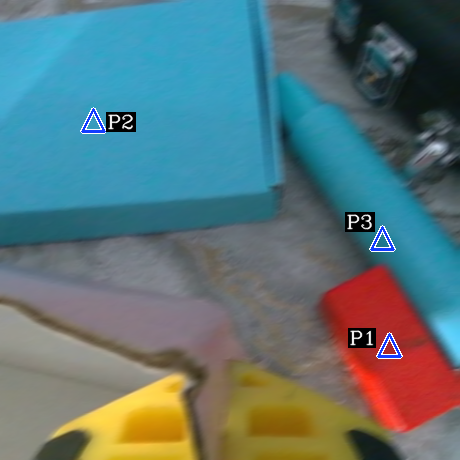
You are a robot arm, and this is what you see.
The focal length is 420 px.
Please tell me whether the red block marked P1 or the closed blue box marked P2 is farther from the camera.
The more distant is the closed blue box.
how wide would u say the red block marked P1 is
Close to 0.036 m.
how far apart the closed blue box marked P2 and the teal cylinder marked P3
Around 0.155 m, point to point.
